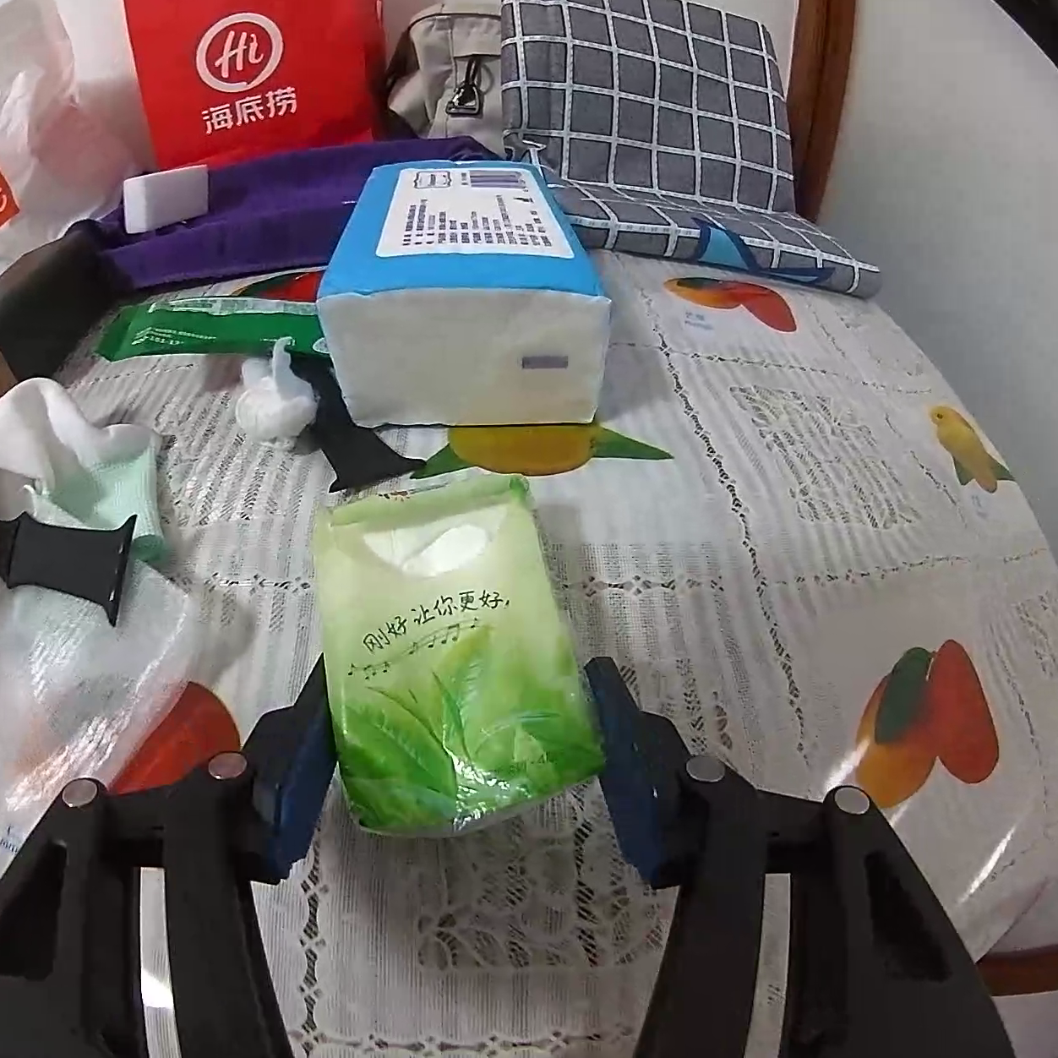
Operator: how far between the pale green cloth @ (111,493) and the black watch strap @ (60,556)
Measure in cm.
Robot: 3.4
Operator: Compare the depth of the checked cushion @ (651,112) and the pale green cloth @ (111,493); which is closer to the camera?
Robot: pale green cloth
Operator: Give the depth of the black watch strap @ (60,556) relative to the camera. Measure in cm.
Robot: 12.9
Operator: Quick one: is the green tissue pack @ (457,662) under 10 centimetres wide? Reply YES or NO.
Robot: YES
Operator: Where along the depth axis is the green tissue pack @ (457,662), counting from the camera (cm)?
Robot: 10.0
